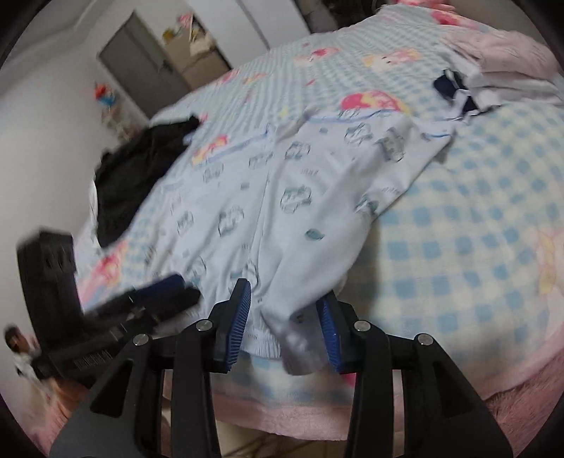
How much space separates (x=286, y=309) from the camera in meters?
0.109

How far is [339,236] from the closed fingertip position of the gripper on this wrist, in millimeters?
47

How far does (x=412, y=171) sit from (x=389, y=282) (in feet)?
0.361

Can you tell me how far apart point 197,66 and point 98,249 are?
200.4 centimetres

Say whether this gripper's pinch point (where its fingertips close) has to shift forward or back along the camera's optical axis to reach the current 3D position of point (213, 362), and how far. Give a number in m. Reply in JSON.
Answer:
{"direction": "back", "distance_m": 0.066}

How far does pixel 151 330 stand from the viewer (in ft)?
0.362

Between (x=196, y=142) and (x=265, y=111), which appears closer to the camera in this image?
(x=265, y=111)

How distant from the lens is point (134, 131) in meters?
2.072

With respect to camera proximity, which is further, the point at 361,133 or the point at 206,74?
the point at 206,74

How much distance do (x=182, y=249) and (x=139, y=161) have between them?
0.380 meters

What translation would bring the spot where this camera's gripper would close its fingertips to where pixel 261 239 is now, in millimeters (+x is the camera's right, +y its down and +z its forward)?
(-21, -26, 88)

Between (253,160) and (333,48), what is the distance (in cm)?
68.3

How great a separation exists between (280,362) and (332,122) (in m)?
0.315

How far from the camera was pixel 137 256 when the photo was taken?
12.65 inches

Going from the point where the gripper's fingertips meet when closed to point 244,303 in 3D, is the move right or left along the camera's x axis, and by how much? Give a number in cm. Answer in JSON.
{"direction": "left", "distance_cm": 1.9}

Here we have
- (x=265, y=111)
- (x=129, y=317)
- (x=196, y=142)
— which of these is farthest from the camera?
(x=196, y=142)

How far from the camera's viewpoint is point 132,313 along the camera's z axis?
0.107 metres

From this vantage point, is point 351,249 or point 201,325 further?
point 351,249

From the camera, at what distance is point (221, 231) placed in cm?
26.1

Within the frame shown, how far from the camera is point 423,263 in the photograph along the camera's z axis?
5.05 inches

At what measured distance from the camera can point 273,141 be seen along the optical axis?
33.0cm

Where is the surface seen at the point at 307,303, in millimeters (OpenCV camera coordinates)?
(14, 39, 109)

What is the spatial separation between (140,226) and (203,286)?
26.6 cm

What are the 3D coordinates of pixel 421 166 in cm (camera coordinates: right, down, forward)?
(13.4, -6.0, 16.8)

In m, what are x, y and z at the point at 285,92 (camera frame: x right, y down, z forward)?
(0.012, -0.342, 0.462)

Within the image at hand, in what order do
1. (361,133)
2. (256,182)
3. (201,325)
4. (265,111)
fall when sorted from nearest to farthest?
(201,325)
(361,133)
(256,182)
(265,111)

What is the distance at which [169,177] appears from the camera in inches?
18.07
